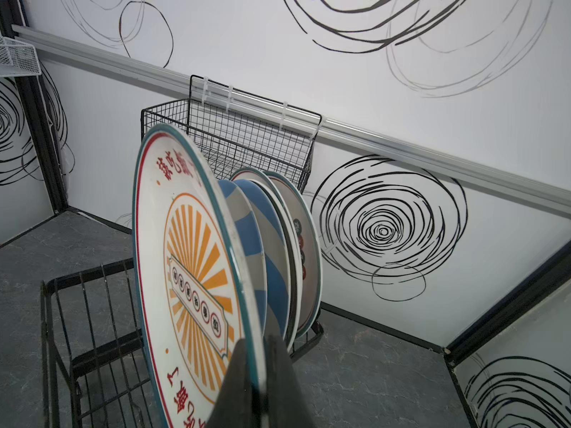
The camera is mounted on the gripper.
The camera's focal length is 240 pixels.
Of the two, the point at 314,277 and the point at 244,376, which one is farther back?
point at 314,277
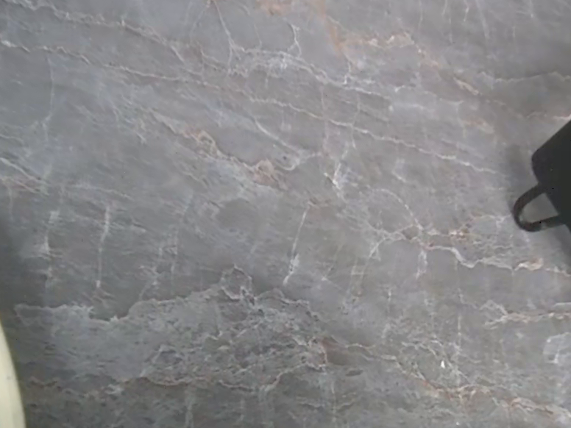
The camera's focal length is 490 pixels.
Of the two, the point at 357,209 and the point at 128,295, which one is farther back?
point at 357,209
